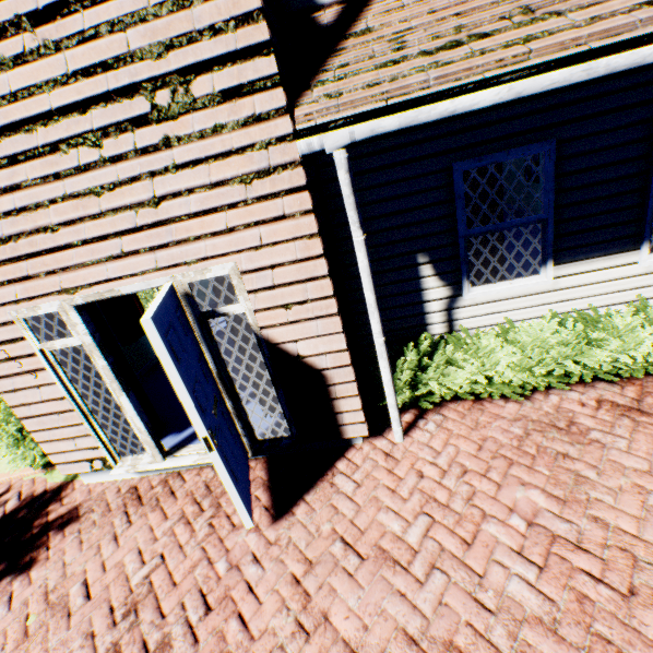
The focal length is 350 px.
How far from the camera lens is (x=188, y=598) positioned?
3.12 m

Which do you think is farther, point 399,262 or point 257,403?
point 257,403

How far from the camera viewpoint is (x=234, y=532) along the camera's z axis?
11.8ft

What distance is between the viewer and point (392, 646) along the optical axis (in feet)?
7.96

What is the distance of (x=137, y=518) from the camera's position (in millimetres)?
4140

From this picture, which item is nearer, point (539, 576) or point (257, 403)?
point (539, 576)

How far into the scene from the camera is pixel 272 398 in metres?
4.43

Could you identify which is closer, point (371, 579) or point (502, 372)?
point (371, 579)

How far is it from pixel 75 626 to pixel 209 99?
182 inches

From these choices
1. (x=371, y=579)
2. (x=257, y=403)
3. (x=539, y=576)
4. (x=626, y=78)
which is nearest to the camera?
(x=539, y=576)

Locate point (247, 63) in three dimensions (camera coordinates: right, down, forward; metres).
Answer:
(-0.58, -1.93, 2.56)

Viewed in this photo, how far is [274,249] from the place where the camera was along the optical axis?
3155mm

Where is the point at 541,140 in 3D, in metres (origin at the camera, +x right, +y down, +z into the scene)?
(2.24, -1.94, 3.56)

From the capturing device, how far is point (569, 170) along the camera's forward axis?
12.0ft

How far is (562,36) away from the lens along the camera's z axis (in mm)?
2335

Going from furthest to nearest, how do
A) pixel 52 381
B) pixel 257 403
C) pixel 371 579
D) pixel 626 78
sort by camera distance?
pixel 257 403, pixel 52 381, pixel 626 78, pixel 371 579

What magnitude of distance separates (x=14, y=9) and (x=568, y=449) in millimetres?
5846

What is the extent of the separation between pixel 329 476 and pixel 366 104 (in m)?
3.56

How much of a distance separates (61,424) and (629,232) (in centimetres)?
705

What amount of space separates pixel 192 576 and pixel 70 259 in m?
3.18

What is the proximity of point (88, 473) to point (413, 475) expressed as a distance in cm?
433

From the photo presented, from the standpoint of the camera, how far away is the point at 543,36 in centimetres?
238

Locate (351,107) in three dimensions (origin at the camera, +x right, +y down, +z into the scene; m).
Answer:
(0.18, -1.61, 2.55)
